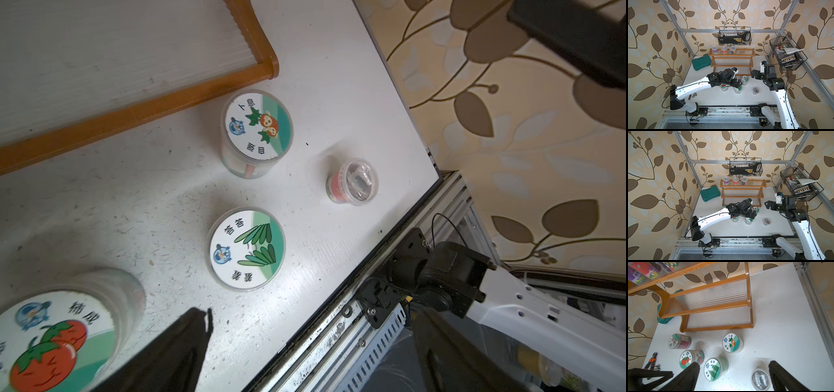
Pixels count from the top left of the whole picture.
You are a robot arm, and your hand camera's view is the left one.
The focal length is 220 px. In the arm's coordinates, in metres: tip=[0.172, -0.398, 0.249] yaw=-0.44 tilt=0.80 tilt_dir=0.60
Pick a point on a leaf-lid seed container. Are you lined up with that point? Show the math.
Leaf-lid seed container: pixel (246, 249)
Spot straight below the gripper: (246, 276)
Error right in the image ≈ -0.002 m
Error up in the image ≈ 0.025 m
Image right, in the arm's axes = (cos(yaw), sin(yaw)) = (cos(-0.44), sin(-0.44)) = (0.905, -0.426)
Image up, in the arm's axes = (-sin(yaw), cos(yaw)) = (0.426, 0.905)
Move = error right * image right + error up * image up = -0.002 * (0.905, -0.426) + 0.025 * (0.426, 0.905) = (0.009, 0.023) m
Target = tip + move = (0.172, -0.398) + (0.009, 0.023) = (0.181, -0.375) m
Length of the move = sqrt(0.009^2 + 0.023^2) = 0.025 m
Lined up (within 0.02 m)? 0.025 >= 0.02, so no
